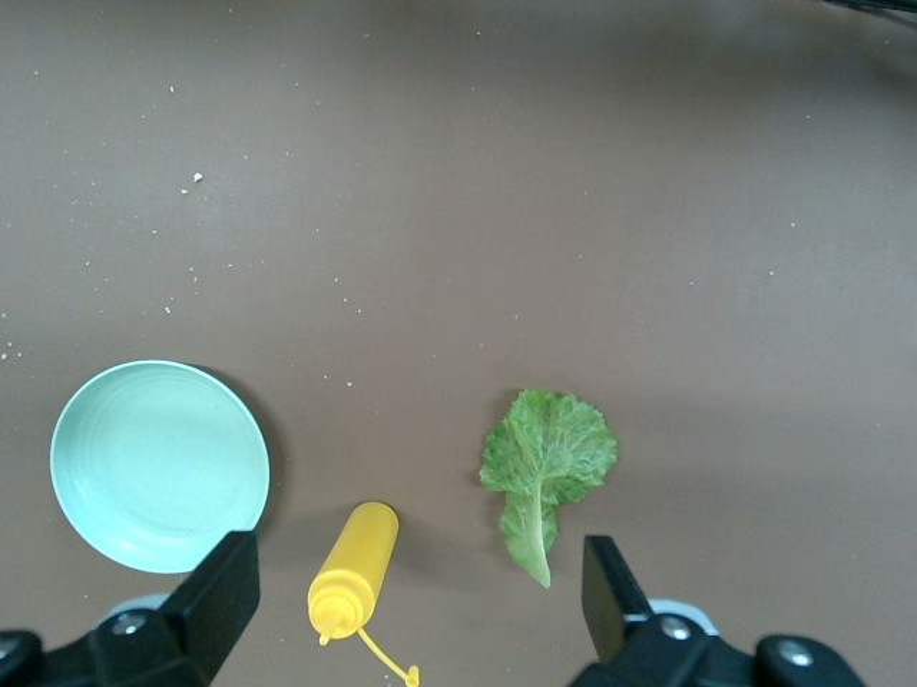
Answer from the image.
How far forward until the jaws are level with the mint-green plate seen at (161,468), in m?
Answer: 0.347 metres.
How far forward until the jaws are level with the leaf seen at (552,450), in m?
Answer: 0.324 metres.
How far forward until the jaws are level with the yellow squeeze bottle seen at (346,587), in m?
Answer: 0.198 metres.
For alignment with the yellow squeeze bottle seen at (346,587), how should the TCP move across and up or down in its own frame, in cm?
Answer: To line the gripper up with the yellow squeeze bottle seen at (346,587) in its own frame, it should move 6.6 centimetres to the left and 12.8 centimetres down.
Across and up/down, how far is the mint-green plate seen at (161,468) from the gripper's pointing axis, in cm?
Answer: To line the gripper up with the mint-green plate seen at (161,468) in its own frame, it should move 26.9 centimetres to the left and 9.6 centimetres down.
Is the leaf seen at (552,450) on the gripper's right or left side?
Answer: That's right.
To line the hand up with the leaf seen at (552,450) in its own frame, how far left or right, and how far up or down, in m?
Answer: Aligning the claw with the leaf seen at (552,450) in the tool frame takes 0.094 metres to the right and 0.071 metres down.
